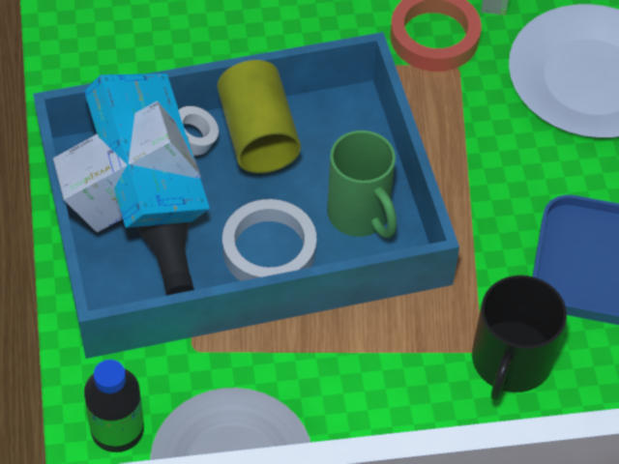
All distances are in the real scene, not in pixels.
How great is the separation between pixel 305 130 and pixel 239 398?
359 mm

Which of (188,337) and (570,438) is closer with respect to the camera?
(570,438)

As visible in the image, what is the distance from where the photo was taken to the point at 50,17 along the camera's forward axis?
2.04 meters

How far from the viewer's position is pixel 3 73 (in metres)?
3.18

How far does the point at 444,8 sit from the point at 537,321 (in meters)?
0.45

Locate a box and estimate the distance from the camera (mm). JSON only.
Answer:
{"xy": [136, 183], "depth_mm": 1759}

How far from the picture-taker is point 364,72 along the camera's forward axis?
197.9cm

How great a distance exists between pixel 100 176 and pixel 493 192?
44.7cm

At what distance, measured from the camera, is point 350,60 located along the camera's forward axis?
195.5 centimetres

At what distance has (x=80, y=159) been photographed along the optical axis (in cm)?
179.4

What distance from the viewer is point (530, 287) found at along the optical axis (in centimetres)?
175.8

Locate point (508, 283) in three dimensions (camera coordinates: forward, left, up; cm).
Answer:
(175.2, -20.3, -5.3)

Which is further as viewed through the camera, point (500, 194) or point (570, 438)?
point (500, 194)

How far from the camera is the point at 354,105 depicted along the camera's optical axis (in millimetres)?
1976

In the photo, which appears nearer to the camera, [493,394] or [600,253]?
[493,394]

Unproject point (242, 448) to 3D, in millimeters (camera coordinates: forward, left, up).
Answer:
(1728, 68, -218)

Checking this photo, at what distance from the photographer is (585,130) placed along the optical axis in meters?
1.95

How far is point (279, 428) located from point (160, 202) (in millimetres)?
263
